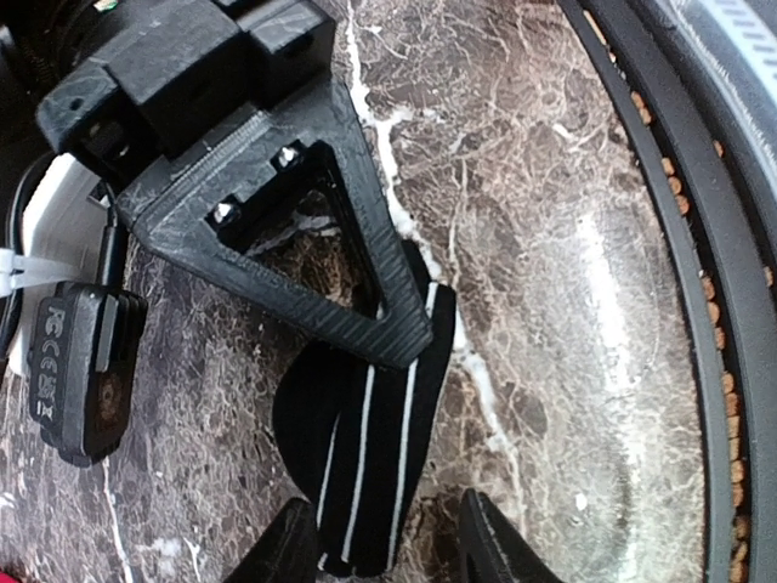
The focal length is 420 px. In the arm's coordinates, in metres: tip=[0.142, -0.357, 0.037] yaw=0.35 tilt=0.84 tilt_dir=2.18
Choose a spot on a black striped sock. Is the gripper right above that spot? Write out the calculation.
Black striped sock: pixel (363, 450)
Going straight down, the gripper lands at: (407, 500)
Offset right in the picture ~ -0.013 m
Offset up in the picture ~ 0.015 m
Picture right, in the arm's axes = (cos(yaw), sin(yaw)) = (cos(0.35), sin(0.35)) = (0.939, 0.343)
Picture up, in the arm's axes = (-sin(yaw), cos(yaw)) = (-0.343, 0.939)
Move = offset right * picture right + offset up * picture up = -0.013 * (0.939, 0.343) + 0.015 * (-0.343, 0.939) = (-0.017, 0.010) m
Goal = tip + move = (0.142, -0.357) + (-0.017, 0.010) = (0.125, -0.347) m
Length of the move = sqrt((-0.017)**2 + 0.010**2) = 0.01972 m
Lined up (within 0.02 m)? 0.01972 < 0.02, so yes
